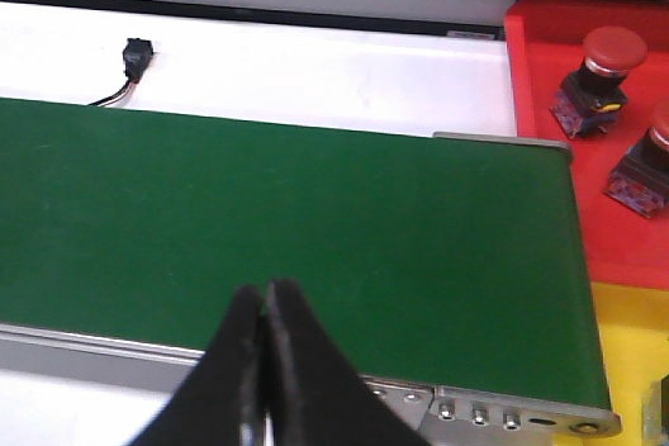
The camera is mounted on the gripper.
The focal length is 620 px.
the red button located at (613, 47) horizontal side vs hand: Right.
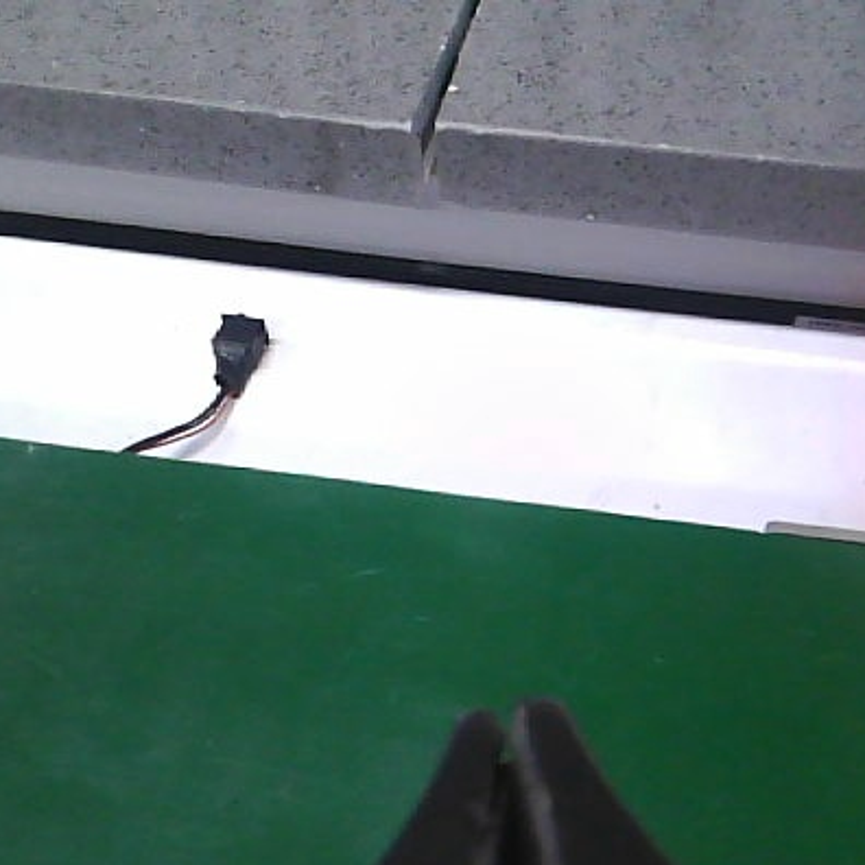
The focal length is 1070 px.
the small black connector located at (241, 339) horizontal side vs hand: Left.
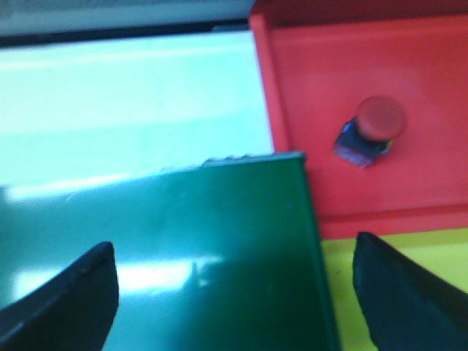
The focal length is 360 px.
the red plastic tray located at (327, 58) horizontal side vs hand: Right.
